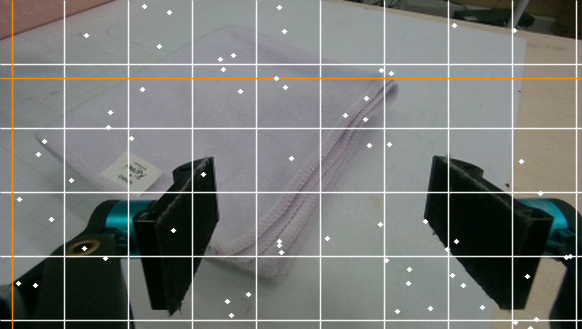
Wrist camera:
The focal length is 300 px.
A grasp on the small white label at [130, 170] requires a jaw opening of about 1.8 centimetres.
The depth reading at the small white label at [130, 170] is 16.1 centimetres.
